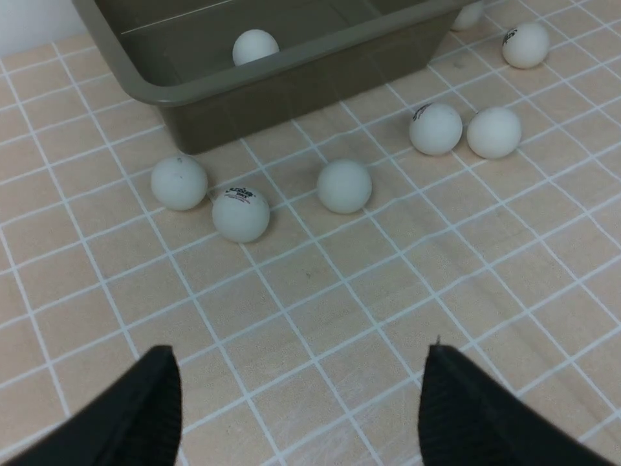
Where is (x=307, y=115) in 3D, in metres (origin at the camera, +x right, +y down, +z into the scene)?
(-0.003, -0.100, 0.499)

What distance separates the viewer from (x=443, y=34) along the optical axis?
49.3 cm

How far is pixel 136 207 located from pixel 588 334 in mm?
328

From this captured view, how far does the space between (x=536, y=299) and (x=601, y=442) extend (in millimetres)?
97

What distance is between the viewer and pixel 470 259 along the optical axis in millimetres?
424

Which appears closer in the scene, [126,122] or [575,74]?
[126,122]

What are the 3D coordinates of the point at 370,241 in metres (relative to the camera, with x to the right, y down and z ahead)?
(0.044, 0.006, 0.428)

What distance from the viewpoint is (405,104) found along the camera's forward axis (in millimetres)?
514

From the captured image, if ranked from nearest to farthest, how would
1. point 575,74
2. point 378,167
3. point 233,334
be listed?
1. point 233,334
2. point 378,167
3. point 575,74

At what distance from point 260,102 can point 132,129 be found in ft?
0.382

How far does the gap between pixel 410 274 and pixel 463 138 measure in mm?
147

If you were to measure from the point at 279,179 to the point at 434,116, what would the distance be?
5.07 inches

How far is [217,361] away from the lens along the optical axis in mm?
367

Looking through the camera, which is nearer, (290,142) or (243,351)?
(243,351)

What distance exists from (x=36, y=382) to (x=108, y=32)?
0.788 feet

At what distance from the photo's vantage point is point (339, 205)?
1.392 ft

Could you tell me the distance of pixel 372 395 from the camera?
360 mm

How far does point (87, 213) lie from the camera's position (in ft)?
1.400

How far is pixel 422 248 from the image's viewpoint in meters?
0.426

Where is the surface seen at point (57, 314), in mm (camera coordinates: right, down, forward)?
(-166, 53, 379)

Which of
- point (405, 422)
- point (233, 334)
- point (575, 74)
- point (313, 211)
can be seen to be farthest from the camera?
point (575, 74)

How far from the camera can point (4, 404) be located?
34.2 centimetres
